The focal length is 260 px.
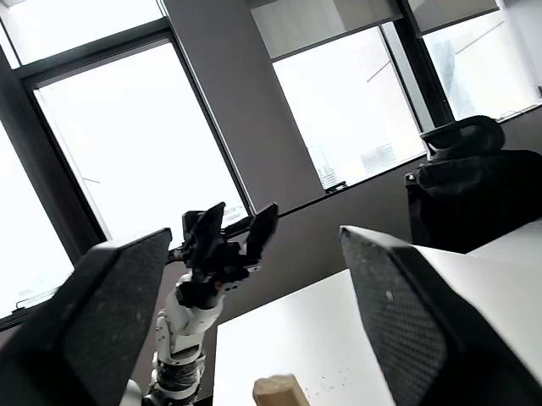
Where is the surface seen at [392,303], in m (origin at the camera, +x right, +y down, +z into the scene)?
(0.035, 0.023, 0.070)

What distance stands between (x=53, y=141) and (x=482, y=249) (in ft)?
6.949

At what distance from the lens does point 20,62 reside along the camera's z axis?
4.789ft

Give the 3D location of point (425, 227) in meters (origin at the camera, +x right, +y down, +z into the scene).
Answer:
(0.680, 0.036, 1.074)

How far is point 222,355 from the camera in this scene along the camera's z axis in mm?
704

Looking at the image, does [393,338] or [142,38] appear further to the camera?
[142,38]

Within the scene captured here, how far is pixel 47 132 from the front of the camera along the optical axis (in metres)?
1.550

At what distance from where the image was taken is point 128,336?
7.2 cm

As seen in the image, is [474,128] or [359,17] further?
[359,17]

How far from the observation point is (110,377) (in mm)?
64

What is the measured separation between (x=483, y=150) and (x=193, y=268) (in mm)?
1038

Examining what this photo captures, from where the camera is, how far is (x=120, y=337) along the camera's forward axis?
0.226 ft

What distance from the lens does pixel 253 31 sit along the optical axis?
147.4 centimetres

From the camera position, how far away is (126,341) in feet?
0.234

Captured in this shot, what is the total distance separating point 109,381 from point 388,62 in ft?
7.229

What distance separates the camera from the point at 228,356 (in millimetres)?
688

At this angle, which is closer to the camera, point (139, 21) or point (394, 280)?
point (394, 280)

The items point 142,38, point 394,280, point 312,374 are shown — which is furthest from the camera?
point 142,38

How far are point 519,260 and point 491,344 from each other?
2.562 feet

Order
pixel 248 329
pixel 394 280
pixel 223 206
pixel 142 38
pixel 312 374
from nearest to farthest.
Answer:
pixel 394 280 → pixel 223 206 → pixel 312 374 → pixel 248 329 → pixel 142 38

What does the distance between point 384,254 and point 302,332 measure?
65.5 cm

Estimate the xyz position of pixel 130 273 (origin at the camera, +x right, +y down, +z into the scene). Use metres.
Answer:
(-0.037, 0.016, 0.073)

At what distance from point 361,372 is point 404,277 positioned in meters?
0.505
